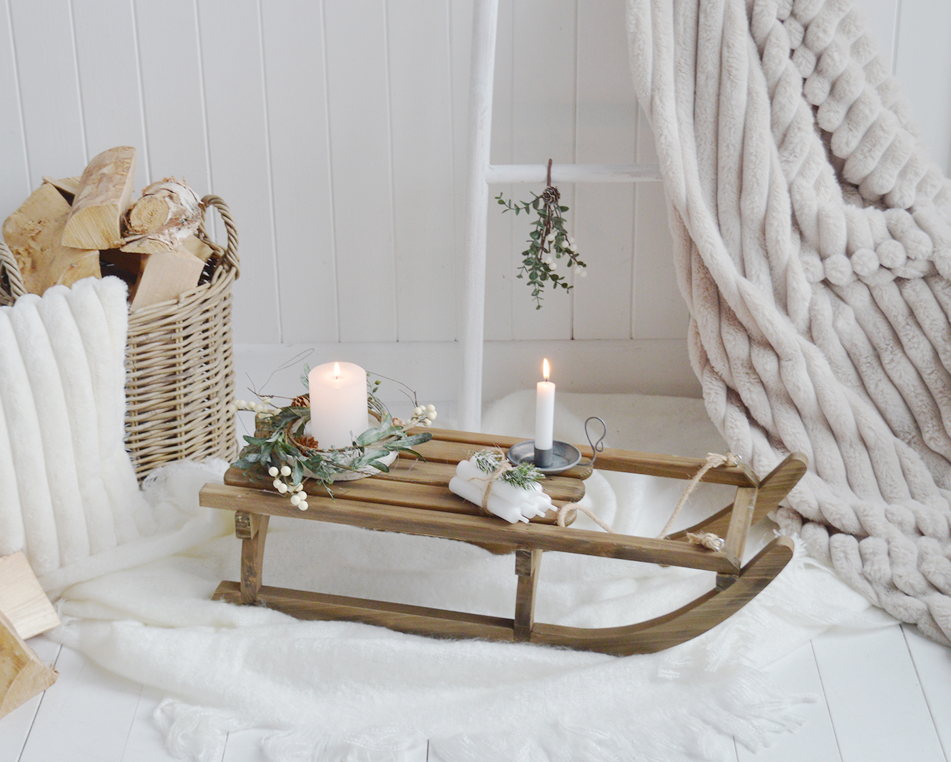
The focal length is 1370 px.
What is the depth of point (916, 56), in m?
2.289
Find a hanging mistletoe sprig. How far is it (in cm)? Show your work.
Pixel: (545, 241)
Opposite edges: (539, 307), (549, 159)
Span in the image = sqrt((549 - 539)^2 + (307 - 159)^2) = 148 px
Physical span: about 24.0 cm
Distance = focal length * physical span / span in the image = 1370 * 24.0 / 148 = 222.2 cm
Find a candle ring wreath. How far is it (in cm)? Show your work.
Pixel: (316, 463)
Opposite edges: (239, 454), (431, 434)
Span in the image = sqrt((431 - 239)^2 + (454 - 434)^2) = 193 px
Physical span: about 25.4 cm
Distance = focal length * physical span / span in the image = 1370 * 25.4 / 193 = 180.3 cm
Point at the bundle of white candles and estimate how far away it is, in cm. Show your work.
Pixel: (498, 493)
Opposite edges: (454, 476), (548, 511)
Span in the image = sqrt((548 - 454)^2 + (511 - 476)^2) = 100 px
Physical span: about 12.6 cm
Distance = focal length * physical span / span in the image = 1370 * 12.6 / 100 = 172.6 cm
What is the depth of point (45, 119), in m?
2.322
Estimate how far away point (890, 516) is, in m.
1.960
